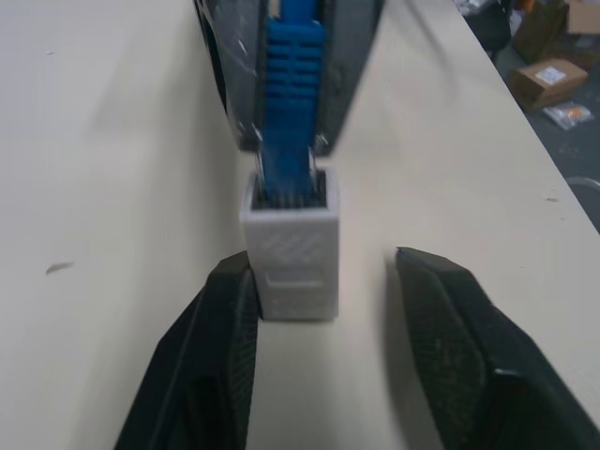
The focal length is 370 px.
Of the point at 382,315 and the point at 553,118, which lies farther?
the point at 553,118

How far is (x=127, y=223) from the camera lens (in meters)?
0.115

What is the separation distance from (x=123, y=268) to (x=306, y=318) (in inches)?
2.14

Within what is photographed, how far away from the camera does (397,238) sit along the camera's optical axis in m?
0.110

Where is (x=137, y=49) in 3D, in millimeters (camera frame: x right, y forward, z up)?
(-81, 182, 89)

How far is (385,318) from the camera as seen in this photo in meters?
0.096

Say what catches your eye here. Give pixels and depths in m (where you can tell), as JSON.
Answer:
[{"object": "blue cable", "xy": [286, 89]}, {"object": "white coupler", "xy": [290, 247], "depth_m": 0.086}]

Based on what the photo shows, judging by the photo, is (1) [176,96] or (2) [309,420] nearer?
(2) [309,420]

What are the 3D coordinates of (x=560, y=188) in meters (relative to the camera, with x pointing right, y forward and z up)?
(0.094, 0.131, 0.014)

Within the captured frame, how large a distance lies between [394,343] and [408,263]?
21mm

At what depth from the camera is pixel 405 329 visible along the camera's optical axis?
0.095 m

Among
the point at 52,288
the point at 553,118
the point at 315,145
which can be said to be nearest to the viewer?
the point at 315,145

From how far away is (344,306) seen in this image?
0.097 metres

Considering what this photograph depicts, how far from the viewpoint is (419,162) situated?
0.135 meters

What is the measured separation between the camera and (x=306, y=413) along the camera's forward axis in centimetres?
8.3

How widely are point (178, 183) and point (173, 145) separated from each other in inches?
0.82

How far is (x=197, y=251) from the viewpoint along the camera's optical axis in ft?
0.352

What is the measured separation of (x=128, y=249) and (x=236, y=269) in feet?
0.137
